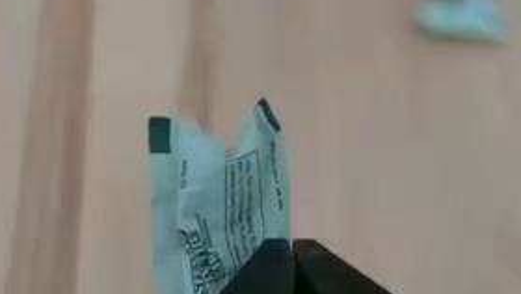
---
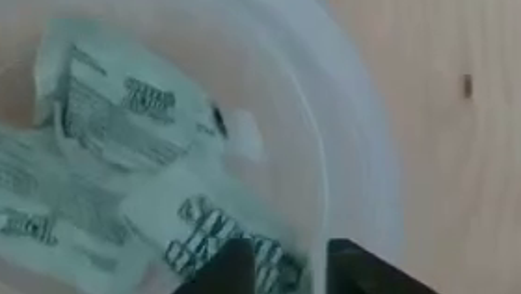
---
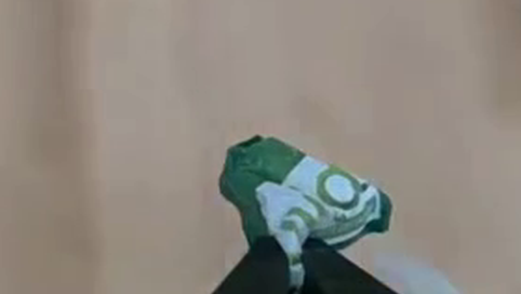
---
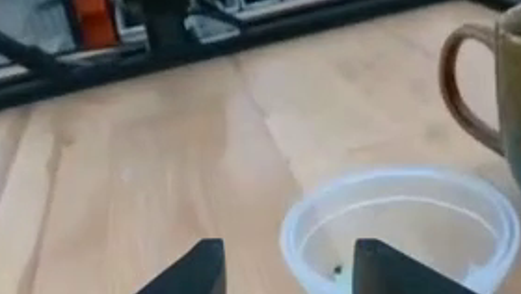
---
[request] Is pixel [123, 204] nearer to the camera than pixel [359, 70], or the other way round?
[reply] Pixel [123, 204]
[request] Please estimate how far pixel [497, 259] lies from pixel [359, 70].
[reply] 0.379 m
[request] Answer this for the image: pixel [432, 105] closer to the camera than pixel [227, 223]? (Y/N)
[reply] N
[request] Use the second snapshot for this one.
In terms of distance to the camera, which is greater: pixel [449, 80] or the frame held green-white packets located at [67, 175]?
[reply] Pixel [449, 80]
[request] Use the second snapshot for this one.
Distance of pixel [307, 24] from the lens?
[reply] 0.153 m
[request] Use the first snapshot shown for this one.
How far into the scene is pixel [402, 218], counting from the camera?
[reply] 0.209 m
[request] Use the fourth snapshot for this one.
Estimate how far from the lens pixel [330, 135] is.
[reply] 0.486 m
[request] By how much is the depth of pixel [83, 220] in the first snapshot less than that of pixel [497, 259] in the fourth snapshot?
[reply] 0.032 m
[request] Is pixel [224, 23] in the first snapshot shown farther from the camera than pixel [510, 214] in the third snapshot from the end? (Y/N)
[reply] Y
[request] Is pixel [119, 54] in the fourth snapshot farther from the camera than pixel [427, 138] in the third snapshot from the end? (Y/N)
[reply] Y
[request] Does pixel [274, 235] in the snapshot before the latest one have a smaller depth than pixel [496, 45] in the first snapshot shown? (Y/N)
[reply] Y
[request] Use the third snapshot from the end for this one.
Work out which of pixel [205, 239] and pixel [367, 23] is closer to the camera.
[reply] Pixel [205, 239]
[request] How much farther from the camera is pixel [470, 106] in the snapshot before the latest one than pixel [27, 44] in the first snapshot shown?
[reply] 0.049 m
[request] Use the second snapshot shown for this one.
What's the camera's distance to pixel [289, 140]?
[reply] 0.156 m
